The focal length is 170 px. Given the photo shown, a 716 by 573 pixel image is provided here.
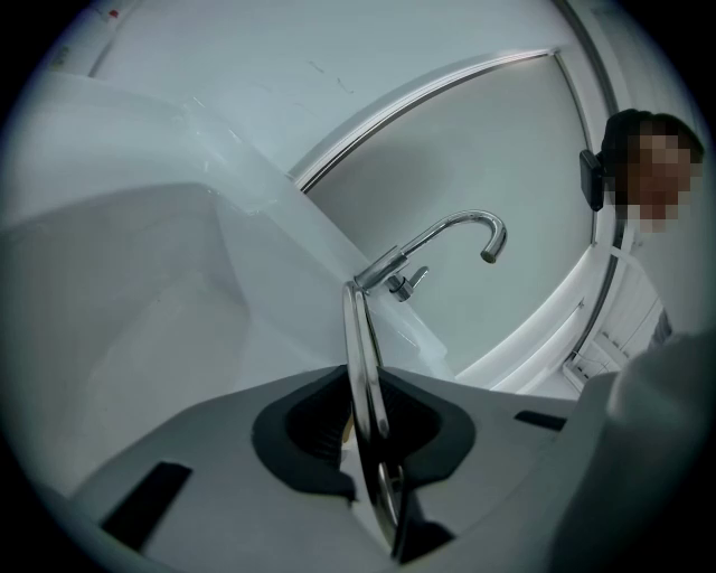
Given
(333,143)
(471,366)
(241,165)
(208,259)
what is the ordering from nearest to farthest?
(208,259)
(241,165)
(333,143)
(471,366)

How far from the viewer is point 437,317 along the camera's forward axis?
70.7 cm

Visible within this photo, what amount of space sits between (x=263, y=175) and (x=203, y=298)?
222 millimetres

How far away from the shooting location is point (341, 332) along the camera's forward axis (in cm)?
30.1

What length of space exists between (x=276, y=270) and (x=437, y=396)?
0.23 m

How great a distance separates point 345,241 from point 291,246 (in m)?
0.14

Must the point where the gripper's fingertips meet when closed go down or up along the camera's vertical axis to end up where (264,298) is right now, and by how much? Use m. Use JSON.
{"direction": "up", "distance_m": 0.035}

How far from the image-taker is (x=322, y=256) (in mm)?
271

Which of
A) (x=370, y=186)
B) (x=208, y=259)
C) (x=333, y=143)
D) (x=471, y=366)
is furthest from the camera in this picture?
(x=471, y=366)

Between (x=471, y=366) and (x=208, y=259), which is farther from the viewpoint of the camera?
(x=471, y=366)

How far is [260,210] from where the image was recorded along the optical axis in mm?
198

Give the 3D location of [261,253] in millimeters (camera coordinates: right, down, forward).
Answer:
(-132, -45, 212)

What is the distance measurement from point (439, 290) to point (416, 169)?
0.44 m

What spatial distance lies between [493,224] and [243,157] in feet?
1.39

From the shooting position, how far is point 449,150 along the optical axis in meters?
0.39

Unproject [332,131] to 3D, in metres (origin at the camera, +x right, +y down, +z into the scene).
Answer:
(-0.045, -0.283, 0.242)

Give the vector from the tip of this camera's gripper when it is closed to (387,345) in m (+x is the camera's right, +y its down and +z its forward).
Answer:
(0.059, 0.078, 0.247)

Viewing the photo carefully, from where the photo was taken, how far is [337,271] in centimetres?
28.6

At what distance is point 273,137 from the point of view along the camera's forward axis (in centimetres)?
22.7

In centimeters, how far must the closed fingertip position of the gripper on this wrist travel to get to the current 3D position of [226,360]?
17.6

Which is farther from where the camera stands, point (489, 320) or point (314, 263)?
point (489, 320)

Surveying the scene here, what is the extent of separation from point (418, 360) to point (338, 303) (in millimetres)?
293

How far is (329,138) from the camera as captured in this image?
0.26m

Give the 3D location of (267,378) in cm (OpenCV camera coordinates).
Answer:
(-12.2, 12.8, 19.7)

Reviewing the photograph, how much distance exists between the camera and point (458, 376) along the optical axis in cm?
113.9

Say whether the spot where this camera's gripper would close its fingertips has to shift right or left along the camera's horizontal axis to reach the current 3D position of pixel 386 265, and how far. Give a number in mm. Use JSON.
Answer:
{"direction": "right", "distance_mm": 47}

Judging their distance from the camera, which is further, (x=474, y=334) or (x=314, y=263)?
(x=474, y=334)
